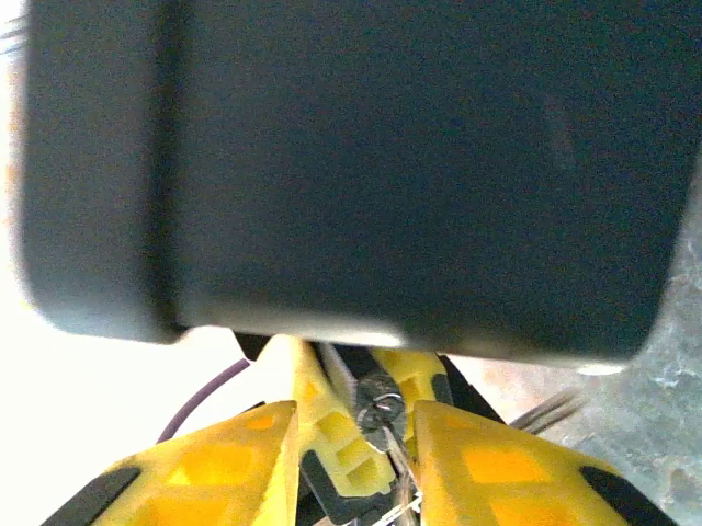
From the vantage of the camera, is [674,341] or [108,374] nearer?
[674,341]

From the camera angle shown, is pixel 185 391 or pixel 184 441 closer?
pixel 184 441

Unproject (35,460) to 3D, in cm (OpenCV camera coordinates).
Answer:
(-53.5, 33.7, 71.1)

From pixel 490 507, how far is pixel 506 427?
0.023 meters

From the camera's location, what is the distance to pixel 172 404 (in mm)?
716

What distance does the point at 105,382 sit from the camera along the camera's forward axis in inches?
27.97

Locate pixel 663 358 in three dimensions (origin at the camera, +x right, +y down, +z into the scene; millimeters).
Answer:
(95, 31, 132)

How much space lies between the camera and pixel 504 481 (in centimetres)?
6.1

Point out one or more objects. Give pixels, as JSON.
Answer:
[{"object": "thin silvery key", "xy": [397, 458]}]

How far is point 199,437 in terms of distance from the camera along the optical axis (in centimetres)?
7.3

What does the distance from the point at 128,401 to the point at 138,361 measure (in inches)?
2.81

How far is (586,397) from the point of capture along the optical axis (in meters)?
0.194

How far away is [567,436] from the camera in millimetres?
231

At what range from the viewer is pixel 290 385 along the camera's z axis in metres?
0.121

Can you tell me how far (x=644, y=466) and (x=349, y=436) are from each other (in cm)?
12.0

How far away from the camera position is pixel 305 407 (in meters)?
0.119

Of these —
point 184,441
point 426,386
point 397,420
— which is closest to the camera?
point 184,441

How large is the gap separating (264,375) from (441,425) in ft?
0.238
